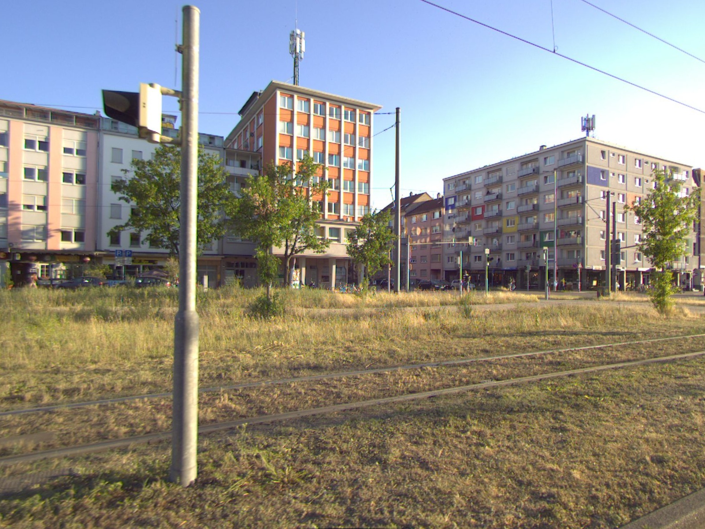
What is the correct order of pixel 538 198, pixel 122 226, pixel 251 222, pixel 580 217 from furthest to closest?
pixel 538 198, pixel 580 217, pixel 122 226, pixel 251 222

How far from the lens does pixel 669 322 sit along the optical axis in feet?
45.4

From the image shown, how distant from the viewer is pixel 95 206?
46323 mm

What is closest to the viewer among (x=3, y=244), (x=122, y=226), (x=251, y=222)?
(x=251, y=222)

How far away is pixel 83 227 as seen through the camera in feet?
151

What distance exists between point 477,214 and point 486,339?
72946mm

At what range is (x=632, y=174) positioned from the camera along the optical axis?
6755cm

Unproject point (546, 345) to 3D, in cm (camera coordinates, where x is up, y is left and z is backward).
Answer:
(-171, -423, -949)

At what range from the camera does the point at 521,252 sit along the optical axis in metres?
71.3

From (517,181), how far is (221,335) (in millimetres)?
70766

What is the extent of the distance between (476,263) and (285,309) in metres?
69.3

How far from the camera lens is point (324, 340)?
9.49 m

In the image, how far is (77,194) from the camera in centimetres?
4572

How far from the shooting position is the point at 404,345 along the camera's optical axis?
902 centimetres

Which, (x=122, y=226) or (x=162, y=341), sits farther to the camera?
(x=122, y=226)

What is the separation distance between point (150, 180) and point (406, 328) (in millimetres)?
36765

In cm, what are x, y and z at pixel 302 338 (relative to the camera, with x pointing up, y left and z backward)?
(-156, 109, -944)

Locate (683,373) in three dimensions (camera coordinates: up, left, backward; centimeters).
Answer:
(-151, -478, -628)

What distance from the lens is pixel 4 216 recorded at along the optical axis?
1682 inches

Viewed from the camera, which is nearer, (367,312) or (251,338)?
(251,338)

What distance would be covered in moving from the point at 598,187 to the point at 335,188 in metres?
39.4

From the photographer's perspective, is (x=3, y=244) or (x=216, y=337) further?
(x=3, y=244)

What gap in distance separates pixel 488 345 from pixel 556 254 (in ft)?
205
